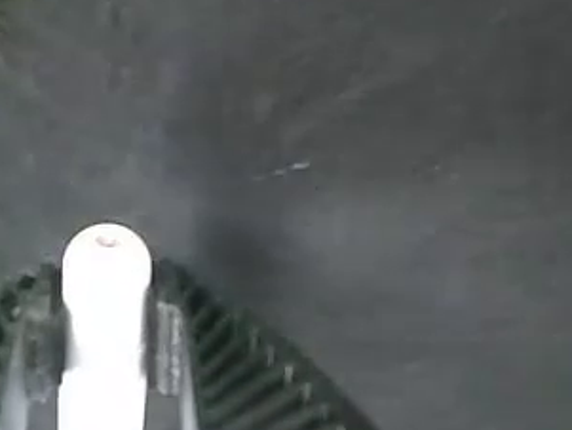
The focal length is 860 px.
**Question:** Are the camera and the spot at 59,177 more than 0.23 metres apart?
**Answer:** no

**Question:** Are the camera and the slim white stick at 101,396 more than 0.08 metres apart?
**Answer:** yes

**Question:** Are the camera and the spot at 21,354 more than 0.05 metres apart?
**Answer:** yes

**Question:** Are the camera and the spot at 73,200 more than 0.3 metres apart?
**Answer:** no

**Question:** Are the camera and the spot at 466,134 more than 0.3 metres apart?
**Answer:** no

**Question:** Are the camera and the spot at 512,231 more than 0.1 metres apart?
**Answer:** yes

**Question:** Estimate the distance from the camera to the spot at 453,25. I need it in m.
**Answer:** 0.129

